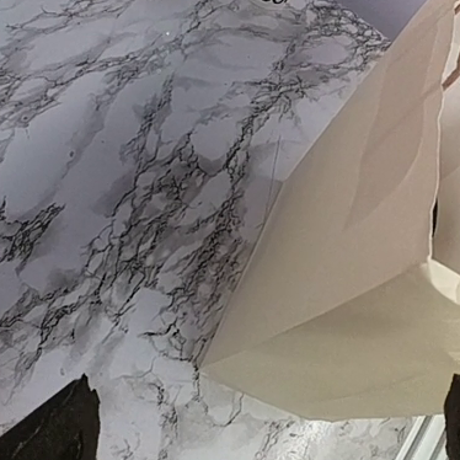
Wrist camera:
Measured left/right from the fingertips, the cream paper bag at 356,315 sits 3 cm to the right.
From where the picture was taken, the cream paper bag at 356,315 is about 12 cm away.
